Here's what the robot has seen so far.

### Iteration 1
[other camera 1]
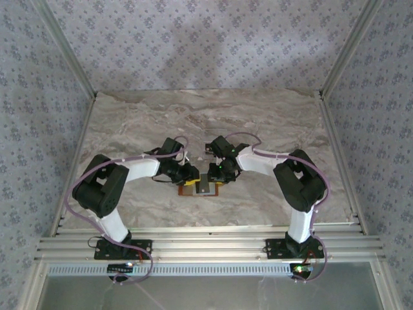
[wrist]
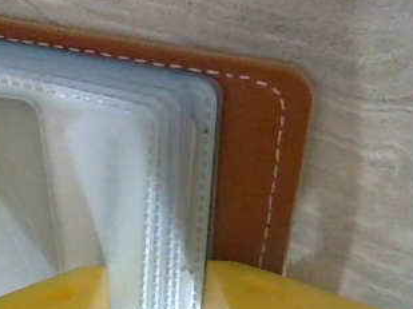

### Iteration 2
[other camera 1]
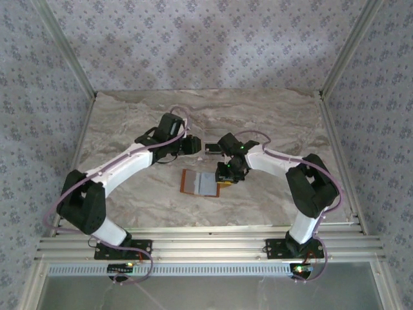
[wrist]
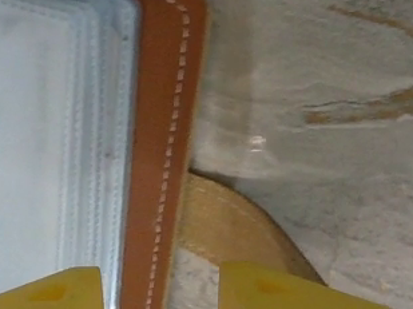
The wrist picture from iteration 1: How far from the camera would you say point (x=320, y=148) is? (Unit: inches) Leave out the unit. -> 3.3
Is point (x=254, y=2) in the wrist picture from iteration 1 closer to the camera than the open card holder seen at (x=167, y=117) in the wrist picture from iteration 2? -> Yes
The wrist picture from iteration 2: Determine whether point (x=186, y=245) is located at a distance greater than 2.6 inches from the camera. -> Yes
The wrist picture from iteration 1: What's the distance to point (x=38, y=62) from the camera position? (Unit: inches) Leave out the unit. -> 3.2
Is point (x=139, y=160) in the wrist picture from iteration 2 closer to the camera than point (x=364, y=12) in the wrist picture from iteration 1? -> No
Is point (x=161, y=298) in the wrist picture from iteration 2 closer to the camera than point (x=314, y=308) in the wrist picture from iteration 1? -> No
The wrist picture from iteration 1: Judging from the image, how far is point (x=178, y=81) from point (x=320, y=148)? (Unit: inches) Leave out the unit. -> 1.0
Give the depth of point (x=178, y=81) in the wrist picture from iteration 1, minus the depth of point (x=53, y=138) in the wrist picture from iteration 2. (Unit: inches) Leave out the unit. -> -1.2
